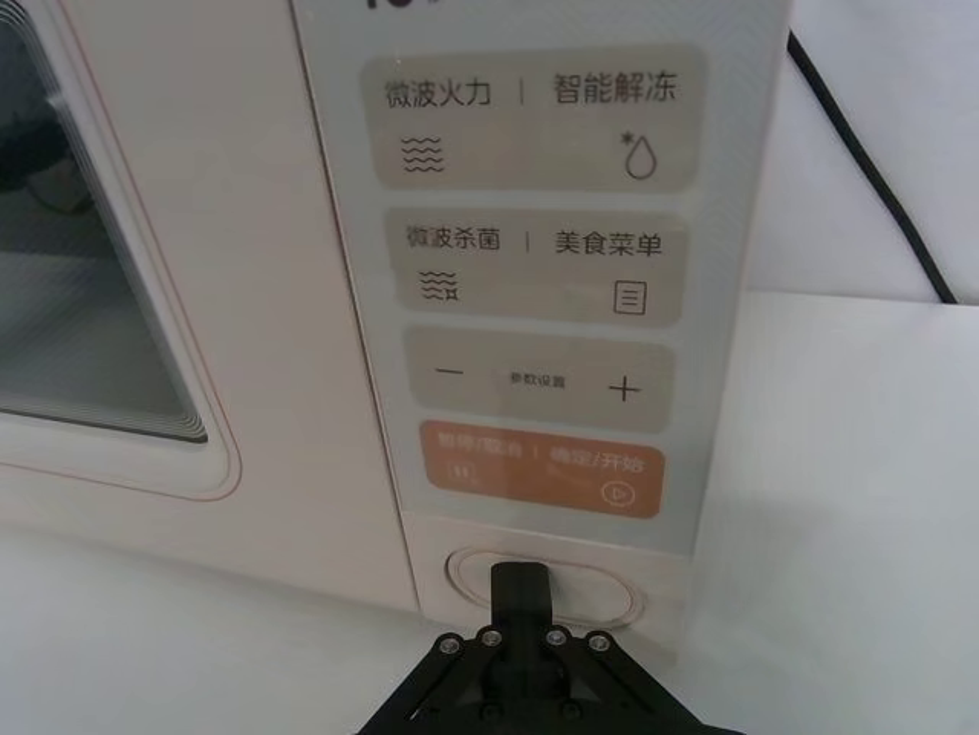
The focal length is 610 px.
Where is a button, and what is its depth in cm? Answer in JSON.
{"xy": [591, 593], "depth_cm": 16.9}
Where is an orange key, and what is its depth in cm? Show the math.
Location: (542, 470)
Opposite edges: (423, 451), (662, 485)
Size in the image = √((662 − 423)² + (485 − 451)²) = 241 px
Actual size ≈ 5.8 cm
Distance from the camera = focal length × actual size / size in the image = 610 × 5.8 / 241 = 14.7 cm
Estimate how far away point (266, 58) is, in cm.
10.9
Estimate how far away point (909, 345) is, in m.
0.338
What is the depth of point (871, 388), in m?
0.310
